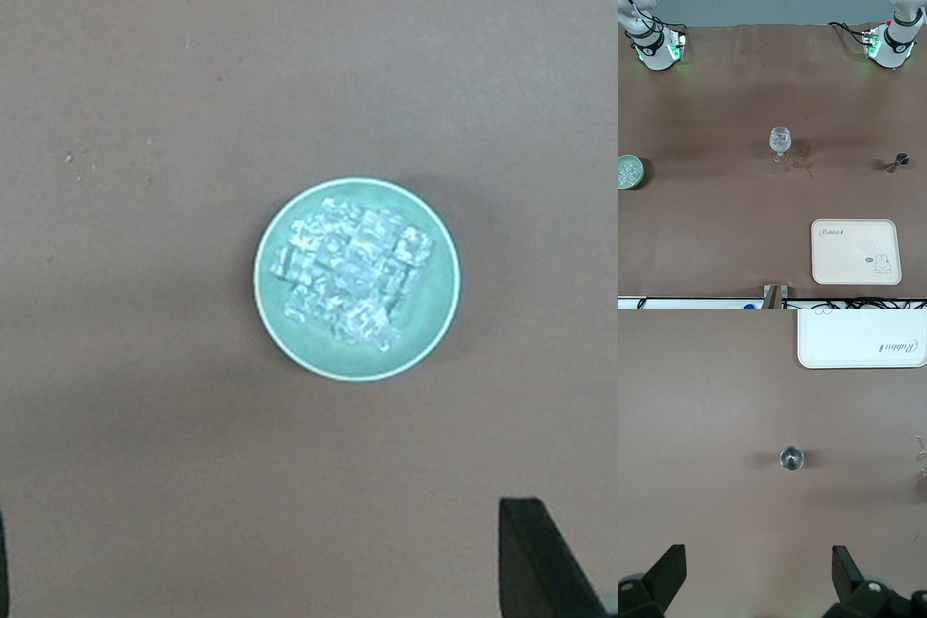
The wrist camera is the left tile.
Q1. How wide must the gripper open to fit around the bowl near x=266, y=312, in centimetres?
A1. 14.0

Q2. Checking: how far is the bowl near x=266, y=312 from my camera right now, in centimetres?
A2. 56.8

